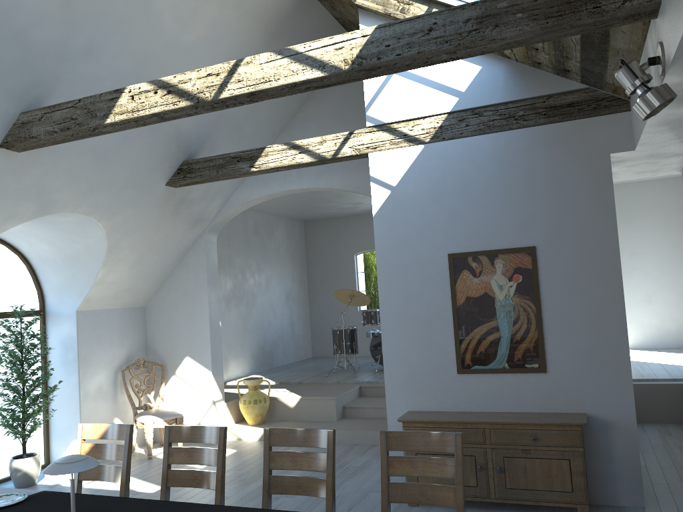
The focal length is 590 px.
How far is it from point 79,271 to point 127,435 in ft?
11.1

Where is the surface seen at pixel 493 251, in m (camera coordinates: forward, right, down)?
(5.05, 1.29, -0.04)

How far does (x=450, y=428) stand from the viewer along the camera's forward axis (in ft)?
15.8

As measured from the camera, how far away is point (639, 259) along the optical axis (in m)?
10.4

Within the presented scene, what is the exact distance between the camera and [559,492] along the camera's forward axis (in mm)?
4474

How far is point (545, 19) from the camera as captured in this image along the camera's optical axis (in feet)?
10.1

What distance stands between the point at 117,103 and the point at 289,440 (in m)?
2.58

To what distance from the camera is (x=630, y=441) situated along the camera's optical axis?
4.61 meters

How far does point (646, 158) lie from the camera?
16.5ft

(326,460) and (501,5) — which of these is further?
(326,460)

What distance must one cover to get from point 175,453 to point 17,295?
4.08 meters

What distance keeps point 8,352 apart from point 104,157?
2.61 m

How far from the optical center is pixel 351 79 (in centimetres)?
363

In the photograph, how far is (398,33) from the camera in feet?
11.1

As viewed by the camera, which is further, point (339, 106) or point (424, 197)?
point (339, 106)

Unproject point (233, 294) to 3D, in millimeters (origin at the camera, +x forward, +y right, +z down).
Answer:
(10046, -1841, 651)

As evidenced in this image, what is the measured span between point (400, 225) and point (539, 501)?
8.27ft

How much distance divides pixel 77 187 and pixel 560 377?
4589 mm

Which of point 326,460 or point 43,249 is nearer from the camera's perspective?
point 326,460

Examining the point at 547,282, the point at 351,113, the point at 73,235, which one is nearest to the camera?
the point at 547,282

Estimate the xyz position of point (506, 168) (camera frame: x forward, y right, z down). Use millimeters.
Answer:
(5039, 1406, -747)

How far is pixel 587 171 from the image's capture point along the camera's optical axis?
480cm

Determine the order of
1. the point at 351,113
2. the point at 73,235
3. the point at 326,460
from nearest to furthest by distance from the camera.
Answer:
1. the point at 326,460
2. the point at 73,235
3. the point at 351,113
